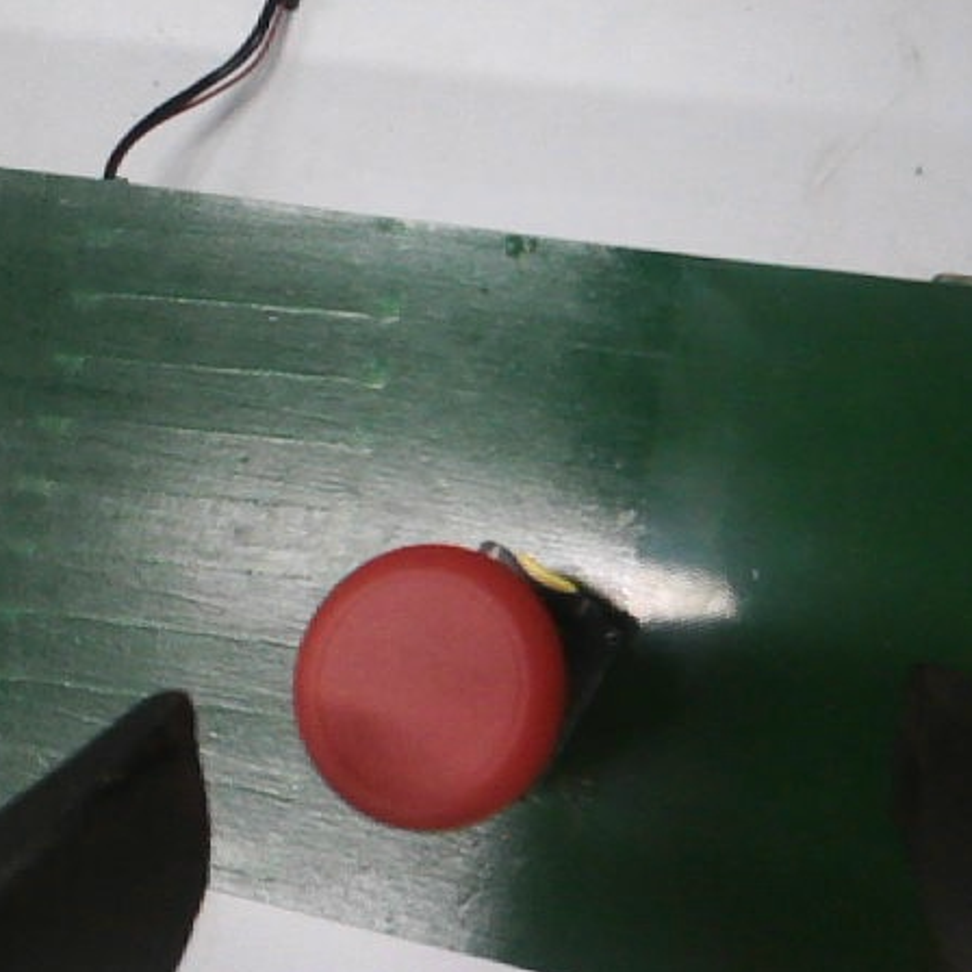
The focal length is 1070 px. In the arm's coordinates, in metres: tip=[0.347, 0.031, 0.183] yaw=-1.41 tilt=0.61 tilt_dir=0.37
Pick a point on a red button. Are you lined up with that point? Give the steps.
Red button: pixel (428, 660)
Going straight down, the gripper lands at: (636, 750)
Gap right in the picture: about -0.019 m
Gap up in the picture: about 0.012 m
Picture right, in the arm's axes = (cos(yaw), sin(yaw)) = (cos(-1.41), sin(-1.41)) = (0.160, -0.987)
Picture up, in the arm's axes = (-sin(yaw), cos(yaw)) = (0.987, 0.160)
Move = gap right * picture right + gap up * picture up = -0.019 * (0.160, -0.987) + 0.012 * (0.987, 0.160) = (0.009, 0.021) m
Target = tip + move = (0.347, 0.031) + (0.009, 0.021) = (0.356, 0.052) m
Length of the move = sqrt(0.009^2 + 0.021^2) = 0.023 m
Lined up (within 0.02 m)? 0.023 >= 0.02, so no
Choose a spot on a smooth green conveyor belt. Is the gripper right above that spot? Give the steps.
Smooth green conveyor belt: pixel (148, 411)
Going straight down, the gripper lands at: (636, 750)
Gap right in the picture: about -0.104 m
Gap up in the picture: about 0.075 m
Picture right, in the arm's axes = (cos(yaw), sin(yaw)) = (cos(-1.41), sin(-1.41)) = (0.160, -0.987)
Picture up, in the arm's axes = (-sin(yaw), cos(yaw)) = (0.987, 0.160)
Move = gap right * picture right + gap up * picture up = -0.104 * (0.160, -0.987) + 0.075 * (0.987, 0.160) = (0.057, 0.115) m
Target = tip + move = (0.347, 0.031) + (0.057, 0.115) = (0.404, 0.146) m
Length of the move = sqrt(0.057^2 + 0.115^2) = 0.128 m
Lined up (within 0.02 m)? 0.128 >= 0.02, so no
